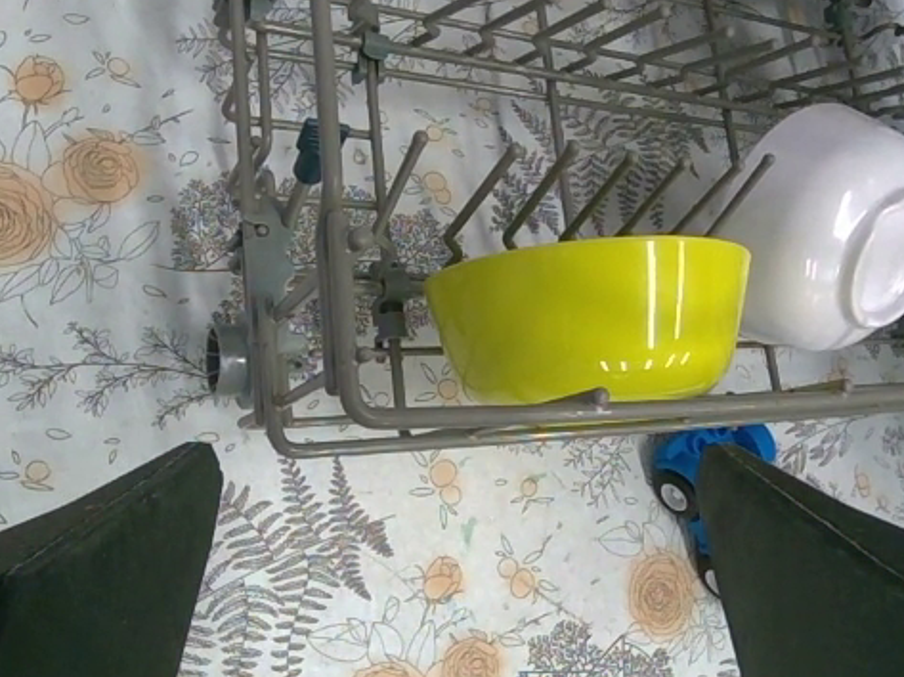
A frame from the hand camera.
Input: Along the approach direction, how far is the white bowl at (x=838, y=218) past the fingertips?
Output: around 0.162 m
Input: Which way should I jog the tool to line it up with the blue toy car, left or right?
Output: right
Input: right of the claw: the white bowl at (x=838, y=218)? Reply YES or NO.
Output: YES
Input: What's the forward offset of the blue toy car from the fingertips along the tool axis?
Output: around 0.127 m
